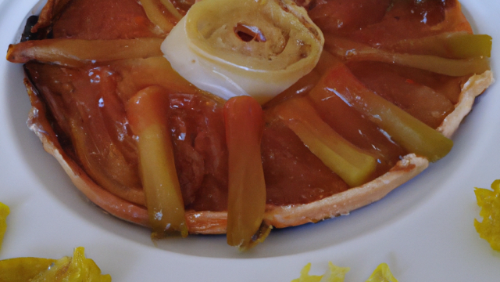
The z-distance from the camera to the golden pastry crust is 15.8 cm.
